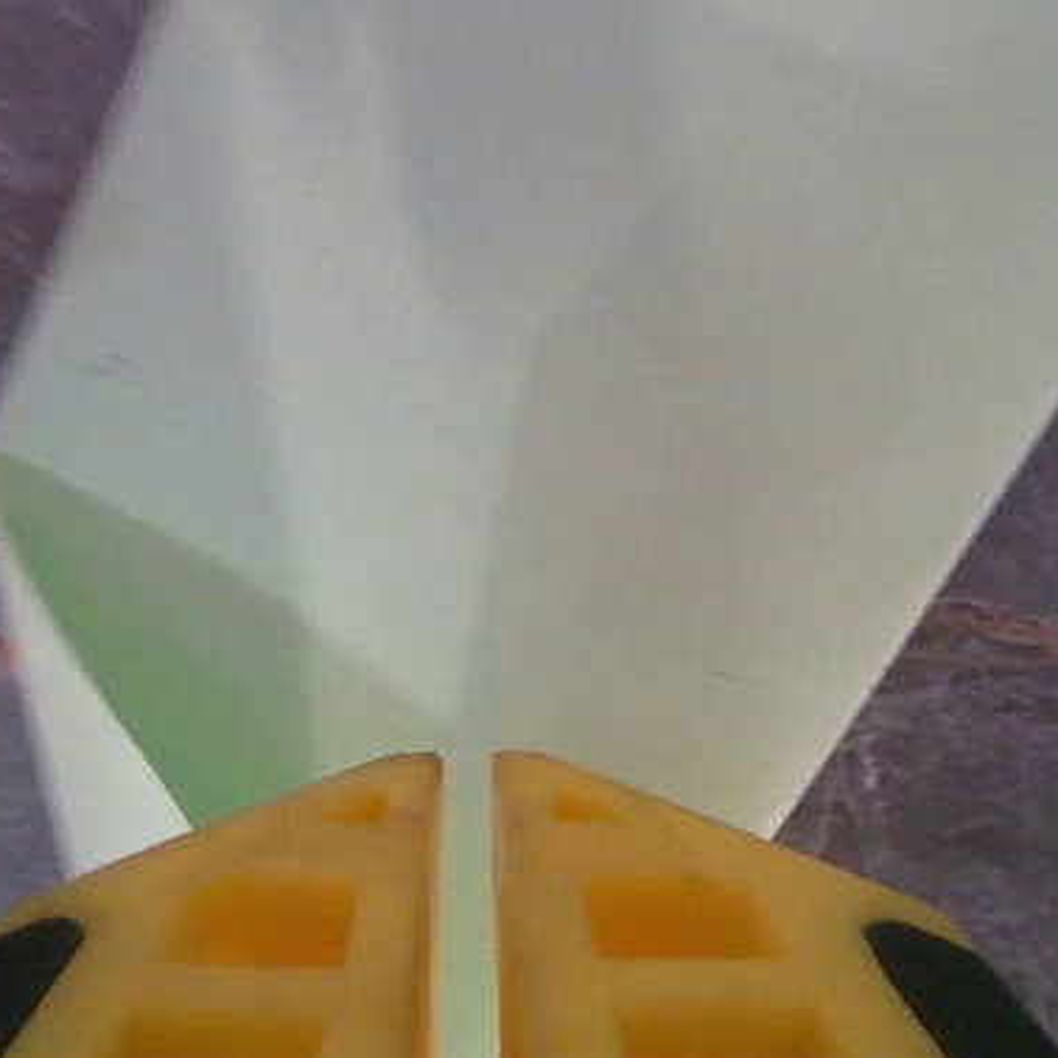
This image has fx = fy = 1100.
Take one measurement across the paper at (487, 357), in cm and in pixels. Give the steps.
True span ≈ 10.1 cm
Edge pixels: (82, 197), (961, 545)
Span in the image = √((961 - 82)² + (545 - 197)²) = 945 px
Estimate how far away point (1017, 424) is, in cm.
9.1
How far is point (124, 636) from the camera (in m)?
0.130
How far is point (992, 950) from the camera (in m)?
0.094
